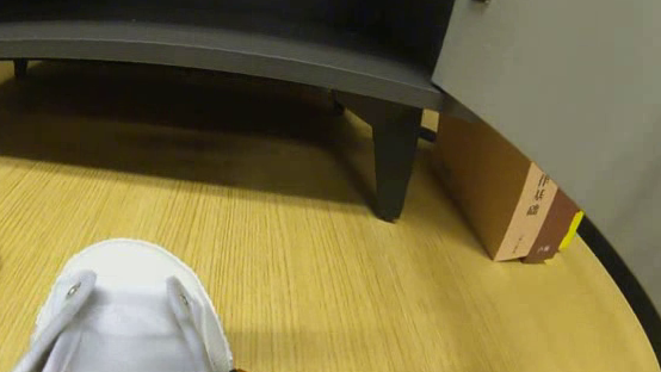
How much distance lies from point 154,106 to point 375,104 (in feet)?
0.829

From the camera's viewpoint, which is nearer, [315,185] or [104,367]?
[104,367]

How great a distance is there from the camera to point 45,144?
0.275 m

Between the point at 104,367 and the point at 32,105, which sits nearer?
the point at 104,367

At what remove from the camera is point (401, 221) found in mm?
339

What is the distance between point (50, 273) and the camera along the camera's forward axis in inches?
6.83

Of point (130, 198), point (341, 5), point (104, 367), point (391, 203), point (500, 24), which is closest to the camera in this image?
point (104, 367)

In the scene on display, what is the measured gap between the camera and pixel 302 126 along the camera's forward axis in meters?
0.445

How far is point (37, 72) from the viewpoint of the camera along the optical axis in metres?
0.409

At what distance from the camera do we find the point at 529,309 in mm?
287

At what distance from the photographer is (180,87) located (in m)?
0.457

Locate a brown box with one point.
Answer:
[506, 196]

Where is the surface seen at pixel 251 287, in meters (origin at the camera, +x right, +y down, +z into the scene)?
(-0.047, 0.071, 0.223)

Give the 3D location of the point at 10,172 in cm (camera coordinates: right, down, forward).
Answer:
(-25.7, -1.6, 23.0)

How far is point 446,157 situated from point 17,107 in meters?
0.497

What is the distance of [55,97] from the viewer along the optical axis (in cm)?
35.7

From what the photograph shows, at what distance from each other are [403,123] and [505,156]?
10.1 centimetres

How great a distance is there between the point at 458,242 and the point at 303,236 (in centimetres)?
15.3

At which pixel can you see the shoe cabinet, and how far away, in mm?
[166,47], 204 mm
